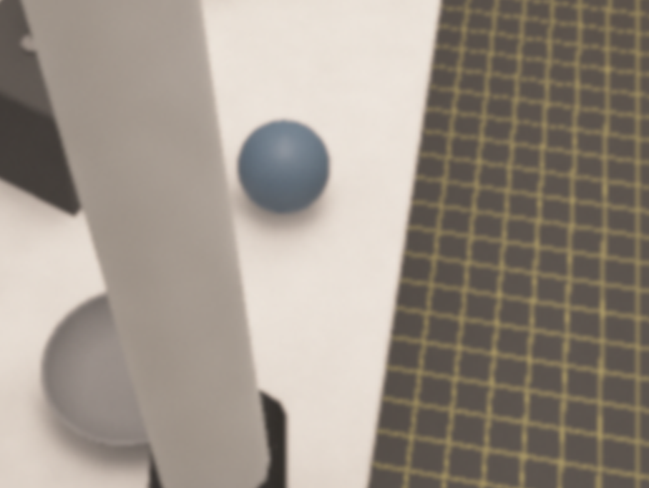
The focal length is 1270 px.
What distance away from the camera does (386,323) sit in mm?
857

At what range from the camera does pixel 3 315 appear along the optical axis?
85.0cm

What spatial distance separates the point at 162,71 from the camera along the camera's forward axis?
1.293ft

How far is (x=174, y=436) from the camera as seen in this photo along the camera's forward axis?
0.58 meters

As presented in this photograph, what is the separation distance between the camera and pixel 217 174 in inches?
17.95

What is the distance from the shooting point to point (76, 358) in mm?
823

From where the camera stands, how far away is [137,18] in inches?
14.65
